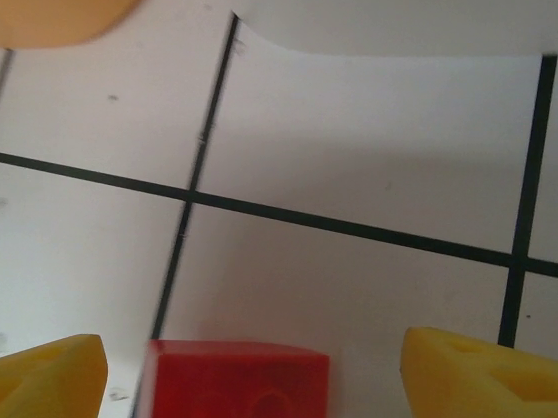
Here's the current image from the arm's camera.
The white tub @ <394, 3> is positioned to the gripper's right.
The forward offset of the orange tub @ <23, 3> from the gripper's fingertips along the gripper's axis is 72 millimeters.
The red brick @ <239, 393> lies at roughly 101 millimeters from the camera.
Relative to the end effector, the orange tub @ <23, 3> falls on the left.
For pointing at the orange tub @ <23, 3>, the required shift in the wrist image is up.
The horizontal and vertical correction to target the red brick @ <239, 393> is 3 millimeters to the left and 15 millimeters down.
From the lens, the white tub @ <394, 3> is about 91 millimeters away.
